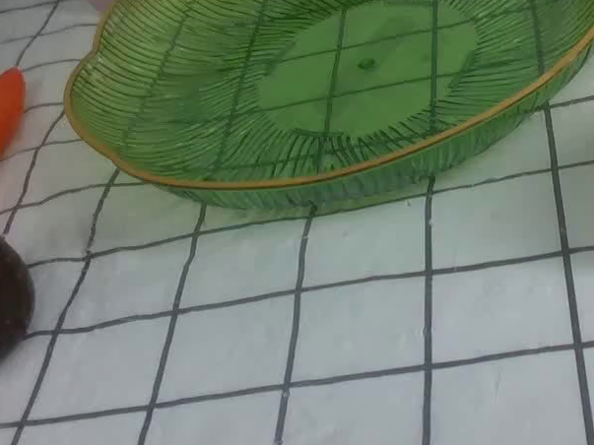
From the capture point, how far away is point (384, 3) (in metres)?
0.447

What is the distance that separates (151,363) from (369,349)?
0.081 metres

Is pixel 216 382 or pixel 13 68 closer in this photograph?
pixel 216 382

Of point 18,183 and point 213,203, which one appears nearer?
point 213,203

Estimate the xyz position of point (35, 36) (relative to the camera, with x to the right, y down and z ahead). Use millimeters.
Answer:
(-150, -109, 555)

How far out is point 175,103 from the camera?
1.446ft

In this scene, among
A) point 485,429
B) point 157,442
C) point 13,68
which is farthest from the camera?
point 13,68

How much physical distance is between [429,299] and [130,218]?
0.148m

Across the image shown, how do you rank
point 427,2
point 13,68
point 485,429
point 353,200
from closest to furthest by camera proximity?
point 485,429 → point 353,200 → point 427,2 → point 13,68

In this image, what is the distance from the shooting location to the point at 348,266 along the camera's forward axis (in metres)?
0.322

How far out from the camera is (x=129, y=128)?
1.363ft

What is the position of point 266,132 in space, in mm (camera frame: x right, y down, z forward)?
(-13, -40, 403)

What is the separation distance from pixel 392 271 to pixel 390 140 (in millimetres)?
75

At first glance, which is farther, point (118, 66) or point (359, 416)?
point (118, 66)

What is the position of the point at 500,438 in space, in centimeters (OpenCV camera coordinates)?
(5.8, 6.2, 25.1)

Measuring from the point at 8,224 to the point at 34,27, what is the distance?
191mm

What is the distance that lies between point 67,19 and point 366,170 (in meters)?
0.317

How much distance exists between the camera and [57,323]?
1.175ft

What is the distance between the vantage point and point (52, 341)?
1.153 feet

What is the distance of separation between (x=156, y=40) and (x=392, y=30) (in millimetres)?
119

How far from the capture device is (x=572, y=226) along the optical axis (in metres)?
0.297

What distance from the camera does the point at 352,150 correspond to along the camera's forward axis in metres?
0.372

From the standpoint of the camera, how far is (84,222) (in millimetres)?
399
